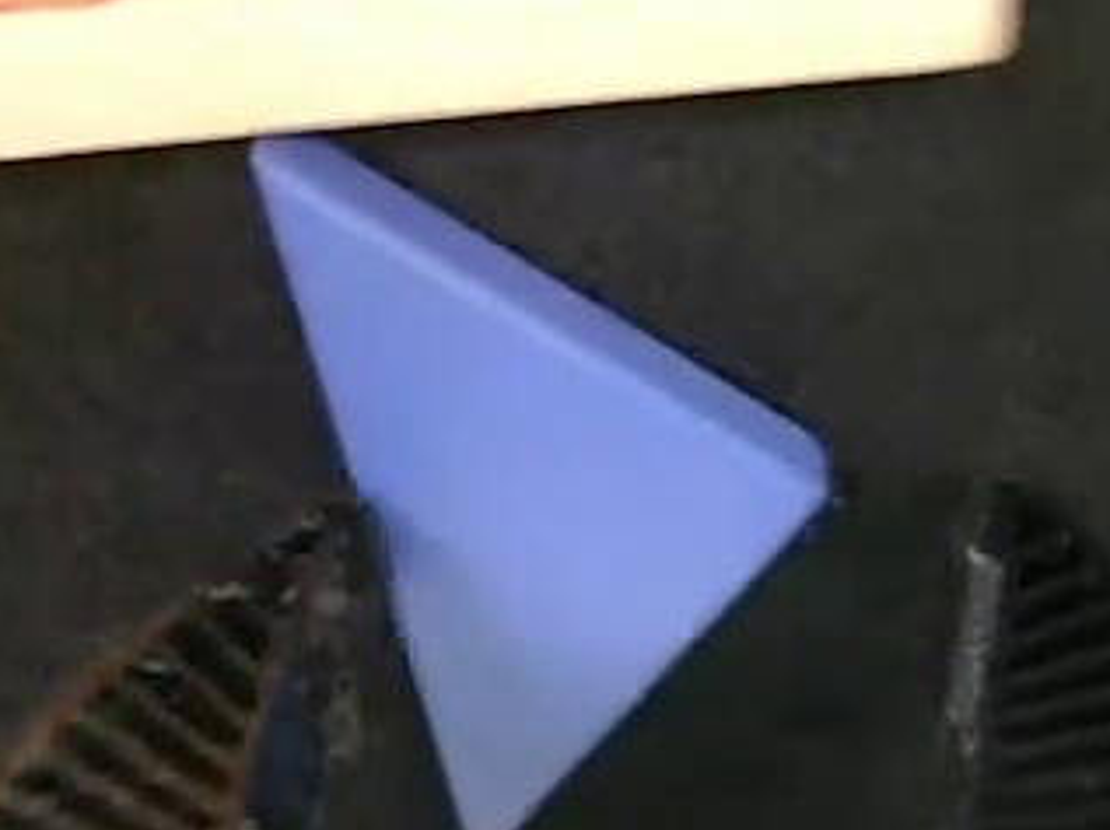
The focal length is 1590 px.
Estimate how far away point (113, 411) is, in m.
0.130
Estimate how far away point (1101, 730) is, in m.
0.099
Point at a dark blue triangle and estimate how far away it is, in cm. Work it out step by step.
Position in the image: (576, 488)
Endpoints: (369, 499), (726, 385)
Apparent size = √((726 − 369)² + (499 − 385)²) = 375 px
Real size ≈ 3.1 cm
Distance from the camera = focal length × real size / apparent size = 1590 × 3.1 / 375 = 13.1 cm
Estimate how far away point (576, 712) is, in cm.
13.7
